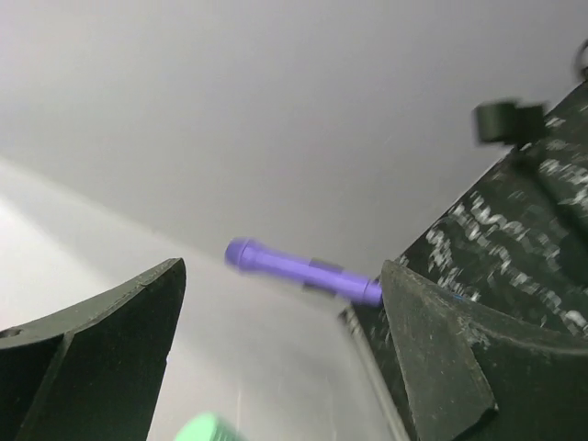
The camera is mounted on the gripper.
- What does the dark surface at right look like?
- Black with pale speckles
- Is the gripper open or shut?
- Open
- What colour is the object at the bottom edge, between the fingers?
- The object at the bottom edge is green.
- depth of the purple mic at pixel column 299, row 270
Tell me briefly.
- About 0.496 meters.
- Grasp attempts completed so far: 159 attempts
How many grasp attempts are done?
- 159 attempts have been completed so far.
